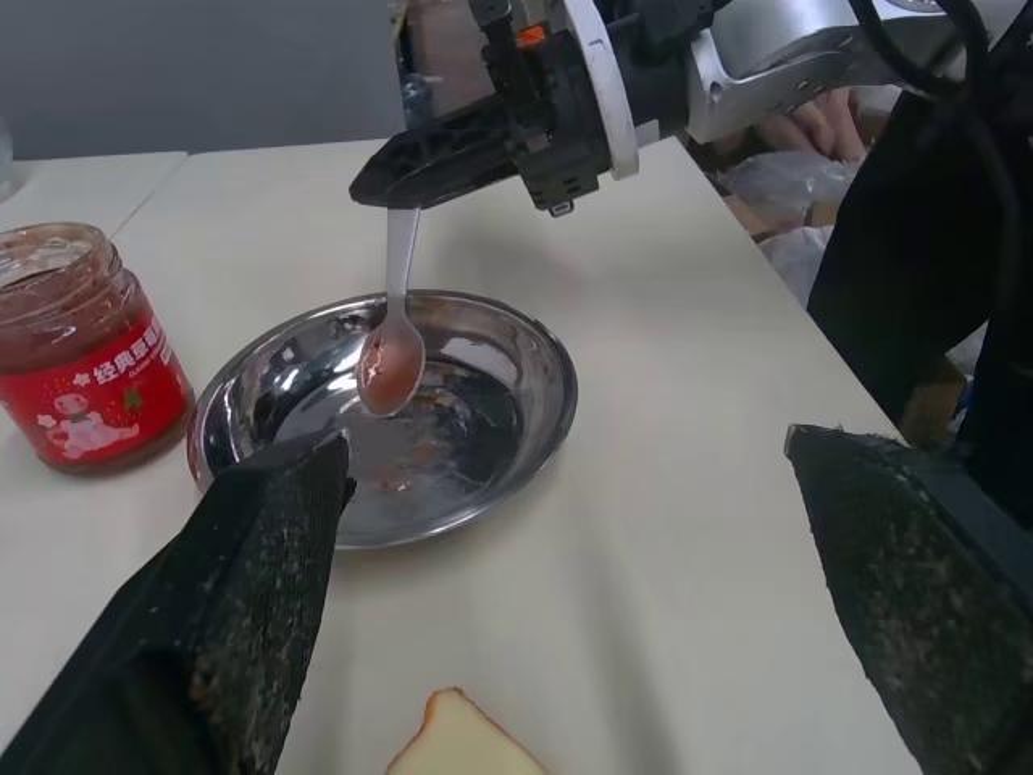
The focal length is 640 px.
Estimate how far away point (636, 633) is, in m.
0.180
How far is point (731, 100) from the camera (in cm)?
23.1
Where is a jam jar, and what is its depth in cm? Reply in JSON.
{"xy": [94, 388], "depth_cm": 21.7}
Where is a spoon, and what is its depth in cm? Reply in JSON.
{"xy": [393, 359], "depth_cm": 25.1}
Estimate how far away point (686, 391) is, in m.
0.260
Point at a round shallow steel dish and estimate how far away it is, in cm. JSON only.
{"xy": [489, 415], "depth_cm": 24.7}
